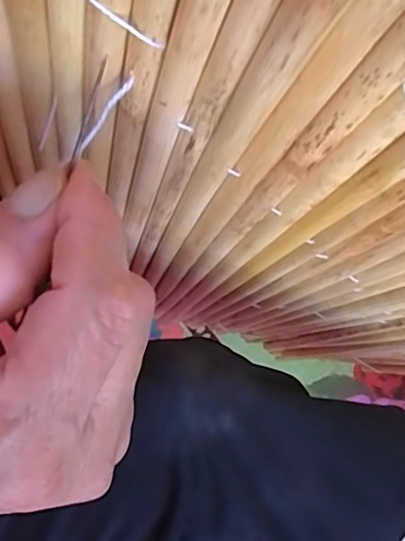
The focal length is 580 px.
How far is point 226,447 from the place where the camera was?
0.25m

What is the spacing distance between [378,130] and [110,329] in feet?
0.28

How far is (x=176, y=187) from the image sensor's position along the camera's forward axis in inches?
8.91

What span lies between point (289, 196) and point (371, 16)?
0.09m

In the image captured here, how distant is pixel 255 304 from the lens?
0.37 m

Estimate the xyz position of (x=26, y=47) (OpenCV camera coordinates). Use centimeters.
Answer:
(-4.6, -5.9, 17.3)

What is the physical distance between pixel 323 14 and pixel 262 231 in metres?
0.13

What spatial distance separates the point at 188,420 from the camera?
243mm

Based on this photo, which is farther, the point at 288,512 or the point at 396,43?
the point at 288,512

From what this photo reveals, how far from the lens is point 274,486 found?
0.26m

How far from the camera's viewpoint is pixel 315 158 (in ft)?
0.57

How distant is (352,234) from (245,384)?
9.1 cm

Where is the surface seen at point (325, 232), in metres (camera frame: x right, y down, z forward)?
(0.047, -0.014, 0.220)

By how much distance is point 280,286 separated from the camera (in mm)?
319

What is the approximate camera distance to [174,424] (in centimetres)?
24.2

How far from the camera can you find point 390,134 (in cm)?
14.9

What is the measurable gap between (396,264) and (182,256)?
0.11m

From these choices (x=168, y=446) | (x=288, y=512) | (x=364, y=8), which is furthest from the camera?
(x=288, y=512)

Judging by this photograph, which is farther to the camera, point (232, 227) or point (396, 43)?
point (232, 227)

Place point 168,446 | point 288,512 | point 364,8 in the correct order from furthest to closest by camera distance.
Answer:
point 288,512 → point 168,446 → point 364,8

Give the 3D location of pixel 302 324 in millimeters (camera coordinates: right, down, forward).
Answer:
(69, 38, 391)

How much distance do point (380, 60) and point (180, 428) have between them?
0.17m
